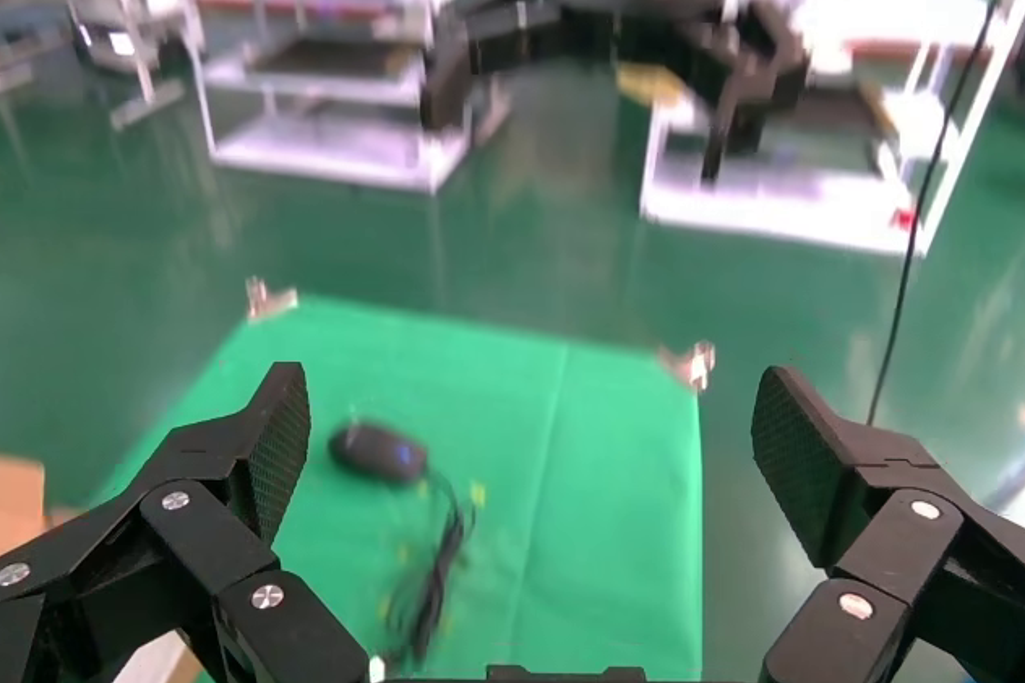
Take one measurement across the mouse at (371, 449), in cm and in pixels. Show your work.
True span ≈ 9.9 cm
Endpoints: (331, 436), (426, 468)
Apparent span = √((426 - 331)² + (468 - 436)²) = 100 px
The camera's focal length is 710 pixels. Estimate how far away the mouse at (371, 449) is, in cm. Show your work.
Distance from the camera = focal length × true span / apparent span = 710 × 9.9 / 100 = 70.3 cm
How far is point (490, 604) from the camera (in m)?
0.592
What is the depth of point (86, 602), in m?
0.095
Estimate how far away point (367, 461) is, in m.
0.675
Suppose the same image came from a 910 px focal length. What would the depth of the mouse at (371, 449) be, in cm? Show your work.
Distance from the camera = focal length × true span / apparent span = 910 × 9.9 / 100 = 90.1 cm
